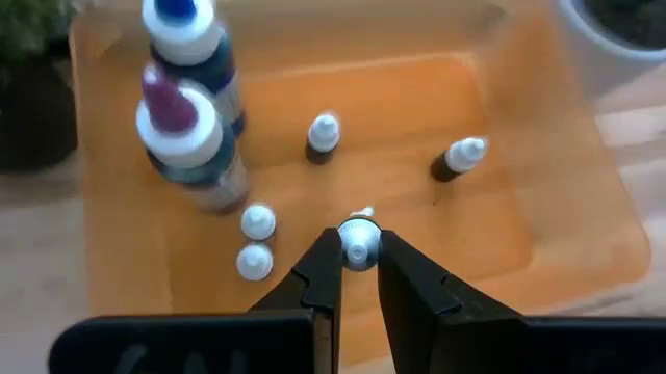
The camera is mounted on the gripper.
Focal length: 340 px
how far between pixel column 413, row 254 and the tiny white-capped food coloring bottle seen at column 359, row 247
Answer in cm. About 1.7 centimeters
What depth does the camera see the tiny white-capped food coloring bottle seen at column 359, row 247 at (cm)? About 9.7 centimeters
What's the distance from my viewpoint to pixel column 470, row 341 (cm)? About 5.0 centimeters
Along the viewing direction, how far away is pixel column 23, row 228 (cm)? About 18.8 centimeters
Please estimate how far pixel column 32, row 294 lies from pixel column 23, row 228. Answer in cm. About 3.8 centimeters
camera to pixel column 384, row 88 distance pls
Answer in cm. About 24.2 centimeters
